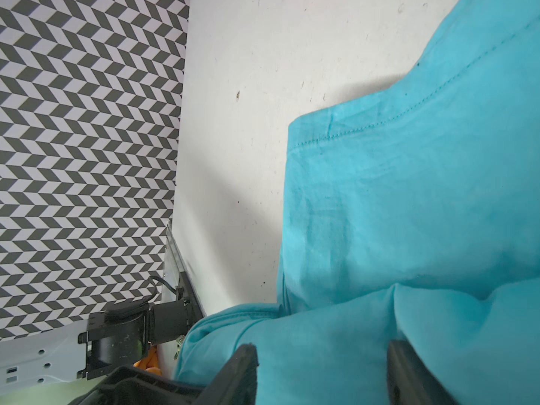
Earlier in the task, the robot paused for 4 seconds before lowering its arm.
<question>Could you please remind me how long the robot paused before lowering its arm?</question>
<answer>4 seconds</answer>
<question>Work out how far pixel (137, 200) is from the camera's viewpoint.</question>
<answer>~64 cm</answer>
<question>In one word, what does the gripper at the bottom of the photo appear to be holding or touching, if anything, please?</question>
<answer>Cloth</answer>
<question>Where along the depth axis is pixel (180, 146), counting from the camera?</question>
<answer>~54 cm</answer>
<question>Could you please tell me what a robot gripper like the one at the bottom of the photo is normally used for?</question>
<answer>It is normally used for grasping and moving objects.</answer>
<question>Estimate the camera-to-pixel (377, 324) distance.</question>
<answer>~11 cm</answer>
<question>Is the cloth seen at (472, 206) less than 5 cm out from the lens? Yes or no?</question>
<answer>No</answer>
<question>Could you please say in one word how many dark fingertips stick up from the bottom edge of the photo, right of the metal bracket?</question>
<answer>Two</answer>
